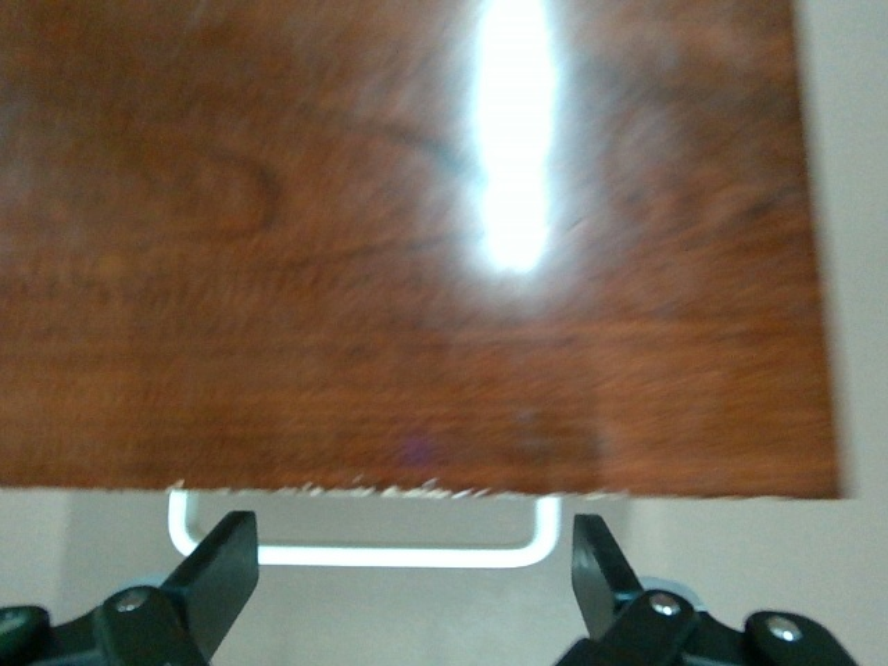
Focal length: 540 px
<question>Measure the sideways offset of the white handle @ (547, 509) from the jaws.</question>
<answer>right 0.053 m</answer>
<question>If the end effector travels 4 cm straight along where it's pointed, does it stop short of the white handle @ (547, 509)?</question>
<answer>yes</answer>
